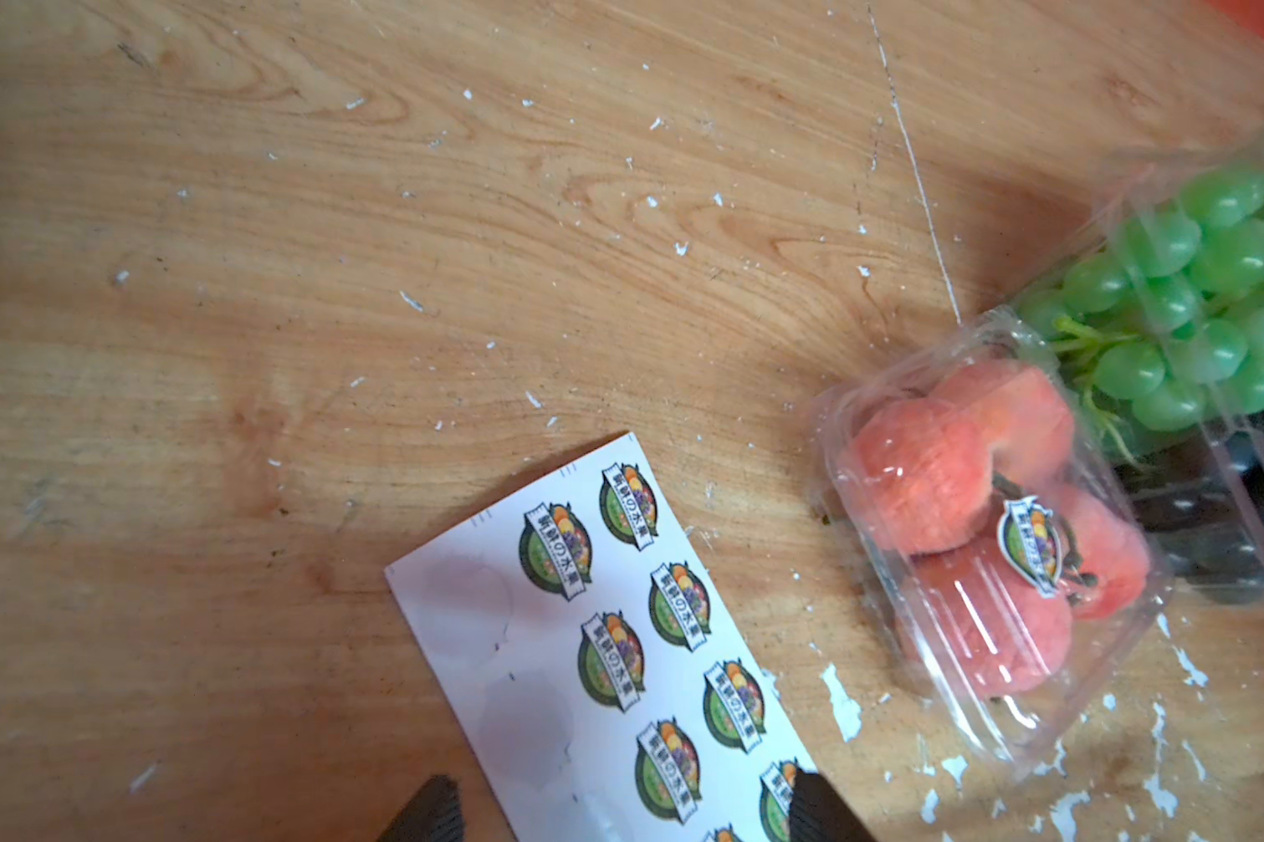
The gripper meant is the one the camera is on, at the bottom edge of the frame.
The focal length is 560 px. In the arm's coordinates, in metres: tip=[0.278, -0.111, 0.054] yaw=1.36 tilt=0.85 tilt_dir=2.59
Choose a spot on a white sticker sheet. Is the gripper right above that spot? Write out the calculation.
White sticker sheet: at (590, 696)
Going straight down, the gripper lands at: (555, 770)
Gap right in the image ~ 0.008 m
Gap up in the image ~ 0.015 m
Image right, in the arm's axes = (cos(yaw), sin(yaw)) = (cos(1.36), sin(1.36)) = (0.209, 0.978)
Image up, in the arm's axes = (-sin(yaw), cos(yaw)) = (-0.978, 0.209)
Move = gap right * image right + gap up * image up = 0.008 * (0.209, 0.978) + 0.015 * (-0.978, 0.209) = (-0.013, 0.011) m
New position = tip + move = (0.278, -0.111) + (-0.013, 0.011) = (0.265, -0.100) m
Distance to move = sqrt((-0.013)**2 + 0.011**2) = 0.017 m
Lined up (within 0.02 m)? 0.017 < 0.02, so yes
